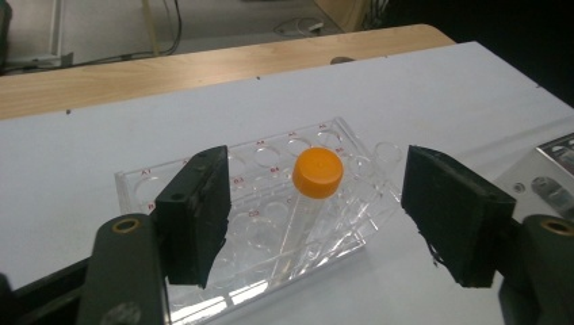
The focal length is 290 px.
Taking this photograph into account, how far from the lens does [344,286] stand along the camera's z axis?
0.707 feet

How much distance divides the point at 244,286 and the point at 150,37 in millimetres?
1577

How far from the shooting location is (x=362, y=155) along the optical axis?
7.96 inches

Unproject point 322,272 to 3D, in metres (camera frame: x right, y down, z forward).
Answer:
(0.027, 0.082, 0.220)

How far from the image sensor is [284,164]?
189 millimetres

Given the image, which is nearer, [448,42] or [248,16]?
[448,42]

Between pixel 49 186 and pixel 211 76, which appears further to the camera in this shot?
pixel 211 76

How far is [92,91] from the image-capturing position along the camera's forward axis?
335mm

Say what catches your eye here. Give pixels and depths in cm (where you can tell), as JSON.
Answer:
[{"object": "orange-capped tube", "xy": [312, 197], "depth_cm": 12.9}, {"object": "clear plastic rack", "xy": [149, 190]}]

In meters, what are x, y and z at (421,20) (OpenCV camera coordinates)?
(0.546, -0.574, 1.182)

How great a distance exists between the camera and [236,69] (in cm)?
39.6

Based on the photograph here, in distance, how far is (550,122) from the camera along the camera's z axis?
378 millimetres

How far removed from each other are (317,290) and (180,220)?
168mm

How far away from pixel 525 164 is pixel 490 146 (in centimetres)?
10.5

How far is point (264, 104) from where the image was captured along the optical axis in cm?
32.8

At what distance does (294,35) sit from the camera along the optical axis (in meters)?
1.809

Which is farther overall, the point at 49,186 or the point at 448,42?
the point at 448,42

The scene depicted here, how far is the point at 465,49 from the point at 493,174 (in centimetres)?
26.7
